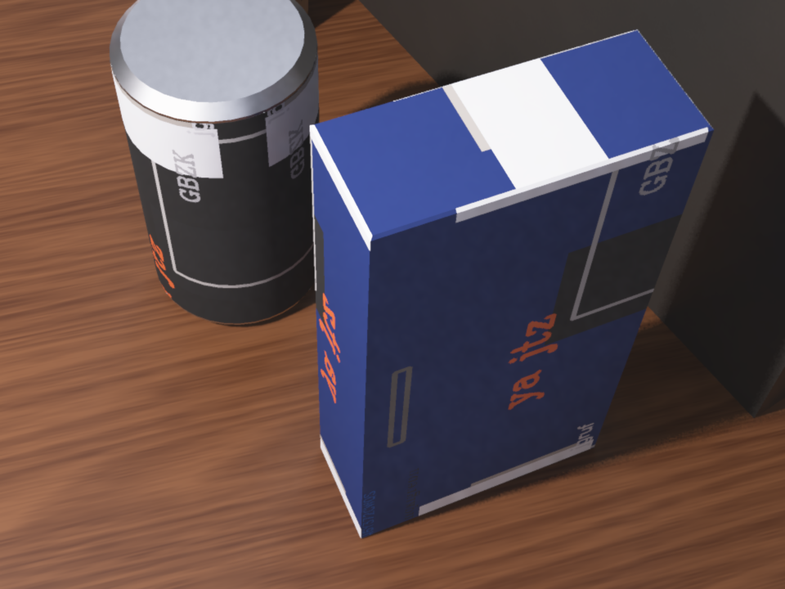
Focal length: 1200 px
Which of the point at x=150, y=161 and the box located at x=490, y=268 is at the front, depth-wise?
Answer: box located at x=490, y=268
Which of the point at x=475, y=296 and the point at x=264, y=79 is at the front, depth-wise?
Answer: point at x=475, y=296
Give me the direct distance from the point at x=264, y=79 to the point at x=208, y=159. I need it in mm.
Answer: 31
Compute the depth of the can located at x=222, y=149 in camera coordinates. I need it in mm.
Answer: 375
